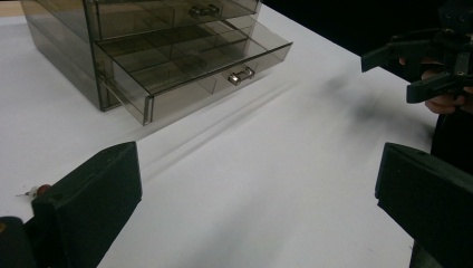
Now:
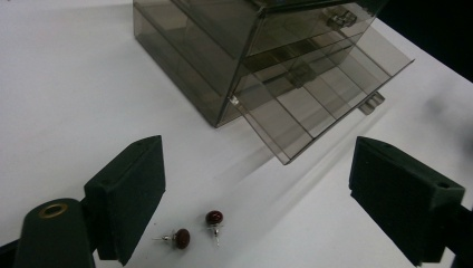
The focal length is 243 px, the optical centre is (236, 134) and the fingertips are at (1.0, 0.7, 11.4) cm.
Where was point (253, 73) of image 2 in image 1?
[108, 53]
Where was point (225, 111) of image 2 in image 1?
[105, 93]
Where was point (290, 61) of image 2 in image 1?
[167, 47]
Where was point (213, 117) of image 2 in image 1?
[97, 101]
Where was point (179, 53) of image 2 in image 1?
[63, 52]
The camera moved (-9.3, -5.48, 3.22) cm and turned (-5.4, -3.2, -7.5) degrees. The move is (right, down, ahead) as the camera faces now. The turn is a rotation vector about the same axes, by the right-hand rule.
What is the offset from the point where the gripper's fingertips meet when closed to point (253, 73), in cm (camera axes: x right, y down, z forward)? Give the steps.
Match in image 1: (108, 53)
Lens distortion: small
With the camera's turn undone = (108, 53) rotated by (5.4, 3.2, 7.5) degrees = (133, 14)
Shift in x = 133 - 253 = -120 px
Pixels from centre = 133 - 236 = -103 px
Depth = (focal length * move right - pixels from centre * move ahead) / shift = (243 * (-9.3) - (-103) * 3.22) / (-120) = (-2259.9 - (-331.66)) / (-120) = -1928.24 / (-120) = 16.1 cm
Right of the camera = (x - centre x) * depth / focal length = (253 - 236) * 16.1 / 243 = 1.1 cm
Down from the camera = (y - centre y) * depth / focal length = (73 - 134) * 16.1 / 243 = -4.0 cm
Offset = (right, down, depth) - fingertips = (1.1, -4.0, 16.1) - (1.0, 0.7, 11.4) = (0.1, -4.7, 4.7) cm
Would the fingertips close on that exact spot? no
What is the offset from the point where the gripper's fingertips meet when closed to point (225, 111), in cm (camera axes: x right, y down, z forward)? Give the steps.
Match in image 1: (105, 93)
Lens distortion: small
With the camera's turn undone = (105, 93) rotated by (5.4, 3.2, 7.5) degrees = (127, 55)
Shift in x = 127 - 225 = -98 px
Pixels from centre = 127 - 236 = -109 px
Depth = (focal length * move right - pixels from centre * move ahead) / shift = (243 * (-9.3) - (-109) * 3.22) / (-98) = (-2259.9 - (-350.98)) / (-98) = -1908.92 / (-98) = 19.5 cm
Right of the camera = (x - centre x) * depth / focal length = (225 - 236) * 19.5 / 243 = -0.9 cm
Down from the camera = (y - centre y) * depth / focal length = (111 - 134) * 19.5 / 243 = -1.8 cm
Offset = (right, down, depth) - fingertips = (-0.9, -1.8, 19.5) - (1.0, 0.7, 11.4) = (-1.9, -2.5, 8.1) cm
Would the fingertips close on that exact spot? no
